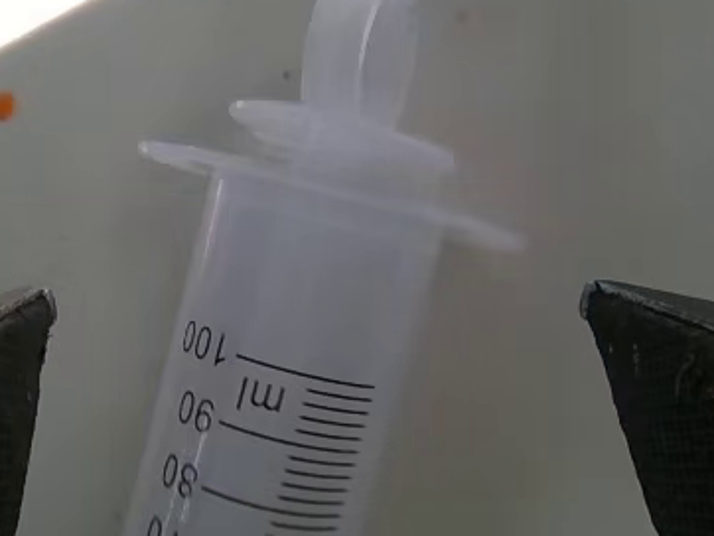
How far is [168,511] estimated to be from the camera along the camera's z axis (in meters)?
0.122

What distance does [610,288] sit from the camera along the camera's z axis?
10.0 centimetres

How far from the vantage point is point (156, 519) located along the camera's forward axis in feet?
0.405

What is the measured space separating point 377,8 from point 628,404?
0.073 meters

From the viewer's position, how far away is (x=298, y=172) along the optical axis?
12.1 centimetres

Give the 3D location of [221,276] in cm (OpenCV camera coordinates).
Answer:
(-2.1, 0.1, 12.2)

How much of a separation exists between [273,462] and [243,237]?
34 millimetres

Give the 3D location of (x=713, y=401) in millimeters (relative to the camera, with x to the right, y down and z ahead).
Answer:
(34, 13, 80)

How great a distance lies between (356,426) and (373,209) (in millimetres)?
33

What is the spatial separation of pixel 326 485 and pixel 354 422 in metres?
0.011

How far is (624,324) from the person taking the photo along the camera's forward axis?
0.314 feet

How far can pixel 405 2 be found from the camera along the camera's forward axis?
13.4 cm

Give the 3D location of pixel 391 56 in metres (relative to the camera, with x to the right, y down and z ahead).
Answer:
(0.005, -0.035, 0.131)

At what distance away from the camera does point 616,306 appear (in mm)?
98

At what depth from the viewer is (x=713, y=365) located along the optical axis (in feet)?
0.263

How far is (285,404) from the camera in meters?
0.118
